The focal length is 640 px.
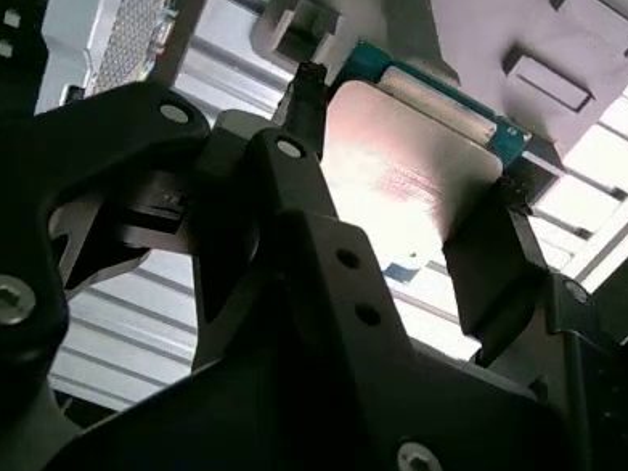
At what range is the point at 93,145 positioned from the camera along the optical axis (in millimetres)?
91

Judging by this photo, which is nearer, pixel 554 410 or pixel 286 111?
pixel 554 410

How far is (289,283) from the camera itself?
0.281 ft

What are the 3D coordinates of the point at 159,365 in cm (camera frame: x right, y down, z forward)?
(-13.6, 11.5, 58.1)

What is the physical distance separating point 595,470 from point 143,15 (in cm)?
27.7

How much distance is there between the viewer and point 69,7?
0.217 m

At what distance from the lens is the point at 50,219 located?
80 millimetres

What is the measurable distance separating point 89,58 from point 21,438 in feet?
0.643

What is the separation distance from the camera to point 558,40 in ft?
1.213

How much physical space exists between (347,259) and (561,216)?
407mm

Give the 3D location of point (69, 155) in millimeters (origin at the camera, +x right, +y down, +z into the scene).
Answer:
(-33, -11, 88)

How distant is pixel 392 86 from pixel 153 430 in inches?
3.58

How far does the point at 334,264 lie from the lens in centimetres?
8.4

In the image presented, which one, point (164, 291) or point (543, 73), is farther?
point (164, 291)

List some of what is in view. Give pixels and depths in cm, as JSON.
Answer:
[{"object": "cpu", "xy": [395, 161], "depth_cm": 14.6}]

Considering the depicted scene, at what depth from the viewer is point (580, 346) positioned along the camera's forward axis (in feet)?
0.314

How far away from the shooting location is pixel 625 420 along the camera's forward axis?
3.33 inches

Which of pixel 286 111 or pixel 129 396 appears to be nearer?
pixel 286 111
